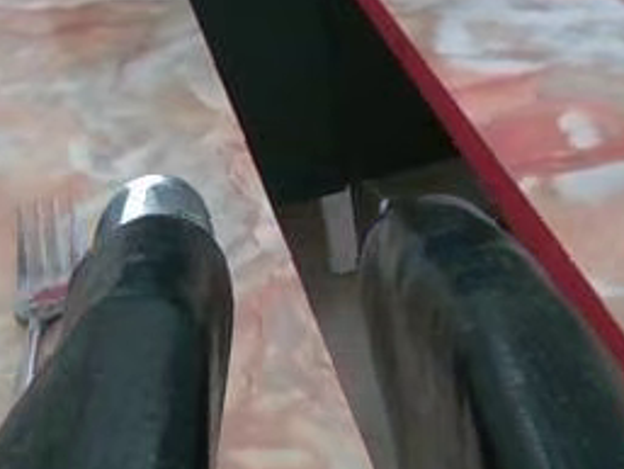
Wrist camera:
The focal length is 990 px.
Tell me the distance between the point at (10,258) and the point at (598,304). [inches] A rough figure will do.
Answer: 8
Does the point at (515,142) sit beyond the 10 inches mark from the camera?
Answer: yes
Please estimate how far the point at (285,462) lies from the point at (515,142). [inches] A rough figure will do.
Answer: 6
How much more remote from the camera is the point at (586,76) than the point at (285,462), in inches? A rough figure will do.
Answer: 5
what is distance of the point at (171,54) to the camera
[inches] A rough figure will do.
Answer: 19
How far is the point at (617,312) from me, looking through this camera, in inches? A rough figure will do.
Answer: 10
